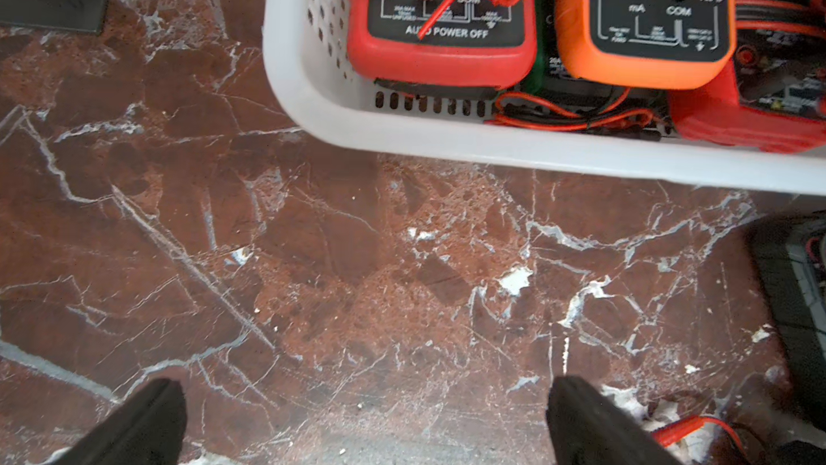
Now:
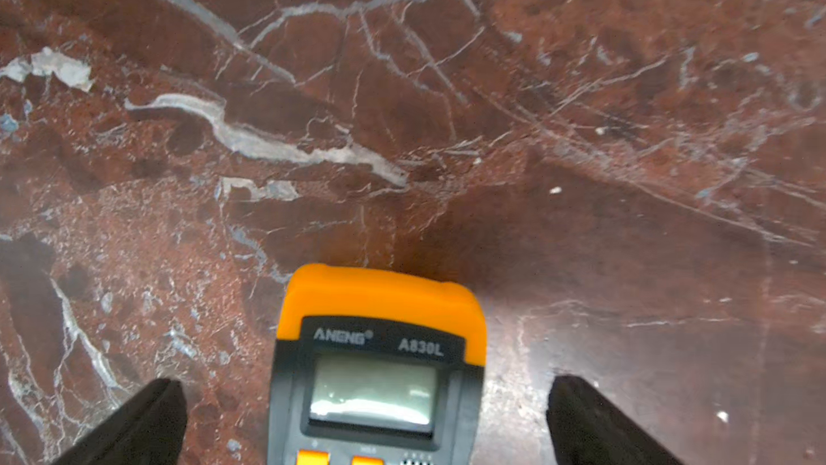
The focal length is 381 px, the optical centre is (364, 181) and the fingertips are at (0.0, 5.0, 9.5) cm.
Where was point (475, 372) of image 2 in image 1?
out of view
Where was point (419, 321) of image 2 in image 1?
out of view
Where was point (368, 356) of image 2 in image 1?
out of view
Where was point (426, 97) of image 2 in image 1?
[250, 408]
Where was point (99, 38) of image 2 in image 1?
[0, 418]
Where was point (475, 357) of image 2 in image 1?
out of view
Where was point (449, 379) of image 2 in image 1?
out of view
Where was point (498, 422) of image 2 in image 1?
out of view
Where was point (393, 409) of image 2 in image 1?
out of view
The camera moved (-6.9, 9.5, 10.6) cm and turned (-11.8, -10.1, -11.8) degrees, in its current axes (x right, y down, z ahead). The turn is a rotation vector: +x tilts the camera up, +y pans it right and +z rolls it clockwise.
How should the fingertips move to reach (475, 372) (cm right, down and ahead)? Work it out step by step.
Same point in image 1: out of view, so can't triangulate
Depth ≈ 12.1 cm
Right of the camera ≈ 3.5 cm
Down from the camera ≈ 5.7 cm
Offset = (right, down, depth) - fingertips = (3.5, 5.7, 12.1) - (0.0, 5.0, 9.5) = (3.5, 0.7, 2.6) cm
Between the fingers? no
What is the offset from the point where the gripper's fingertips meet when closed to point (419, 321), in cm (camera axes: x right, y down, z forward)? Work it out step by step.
Same point in image 1: out of view, so can't triangulate
Depth ≈ 12.0 cm
Right of the camera ≈ 1.7 cm
Down from the camera ≈ 4.1 cm
Offset = (right, down, depth) - fingertips = (1.7, 4.1, 12.0) - (0.0, 5.0, 9.5) = (1.7, -0.9, 2.5) cm
Between the fingers? no
